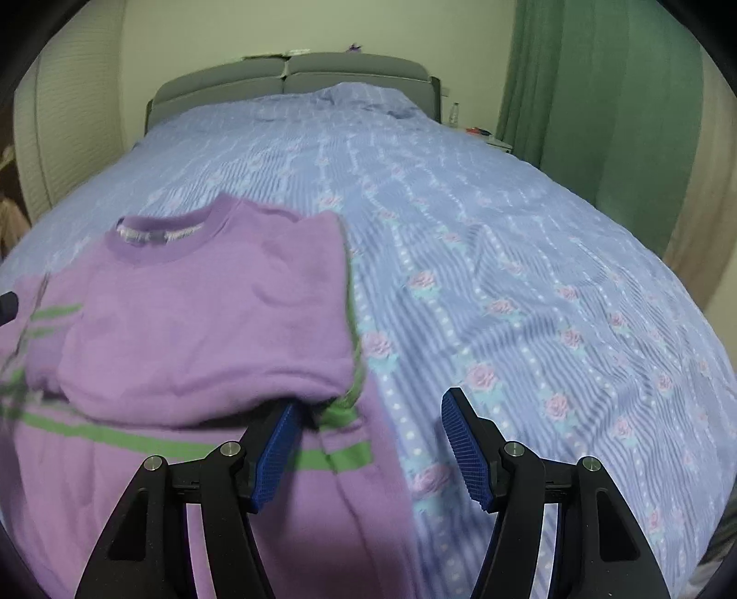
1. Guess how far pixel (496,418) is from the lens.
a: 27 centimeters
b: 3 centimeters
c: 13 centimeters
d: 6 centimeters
c
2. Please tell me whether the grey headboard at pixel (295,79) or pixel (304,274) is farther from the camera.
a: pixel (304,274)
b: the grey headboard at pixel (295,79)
b
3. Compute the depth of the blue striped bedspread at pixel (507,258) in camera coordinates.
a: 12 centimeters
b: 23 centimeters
b
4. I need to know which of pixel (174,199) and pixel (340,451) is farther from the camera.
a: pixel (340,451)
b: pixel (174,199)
b
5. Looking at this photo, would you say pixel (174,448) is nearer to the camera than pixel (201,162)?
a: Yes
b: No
a
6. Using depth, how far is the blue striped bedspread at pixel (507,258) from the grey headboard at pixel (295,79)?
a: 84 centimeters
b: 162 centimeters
b
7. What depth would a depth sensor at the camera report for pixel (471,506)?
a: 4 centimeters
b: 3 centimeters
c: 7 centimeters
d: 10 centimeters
d
